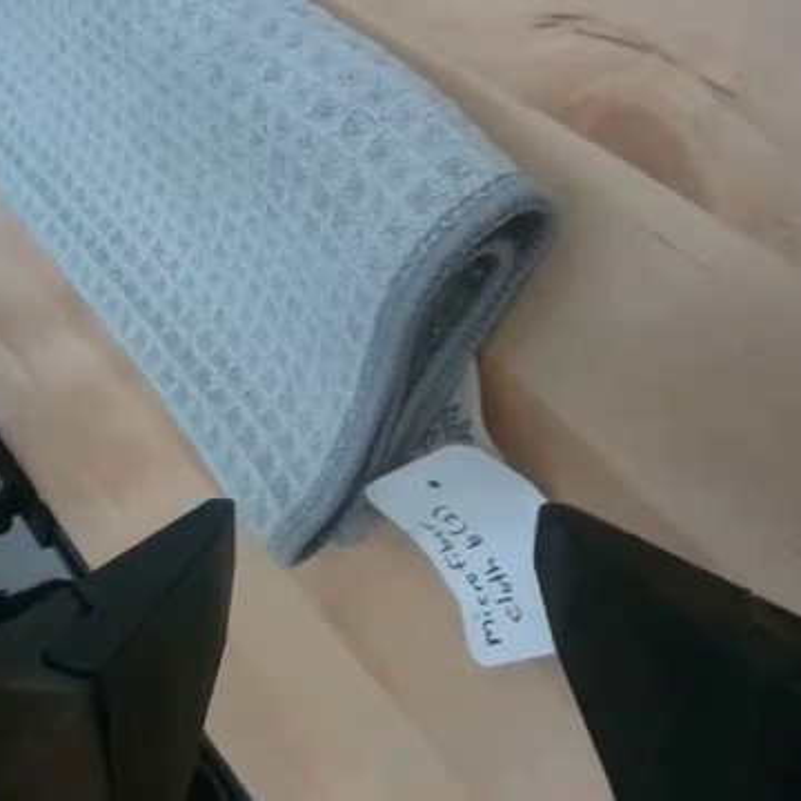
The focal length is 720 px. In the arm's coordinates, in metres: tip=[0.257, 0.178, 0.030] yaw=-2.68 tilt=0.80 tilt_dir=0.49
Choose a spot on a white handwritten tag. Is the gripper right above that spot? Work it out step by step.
White handwritten tag: pixel (455, 499)
Where the gripper would land: (551, 442)
Error right in the image ≈ -0.016 m
Error up in the image ≈ -0.017 m
Image right, in the arm's axes = (cos(yaw), sin(yaw)) = (cos(-2.68), sin(-2.68)) = (-0.895, -0.445)
Image up, in the arm's axes = (-sin(yaw), cos(yaw)) = (0.445, -0.895)
Move = error right × image right + error up × image up = -0.016 × (-0.895, -0.445) + (-0.017) × (0.445, -0.895) = (0.007, 0.022) m
Target = tip + move = (0.257, 0.178) + (0.007, 0.022) = (0.264, 0.200) m
Length of the move = √(0.007² + 0.022²) = 0.023 m
Lined up (within 0.02 m)? 0.023 ≥ 0.02, so no
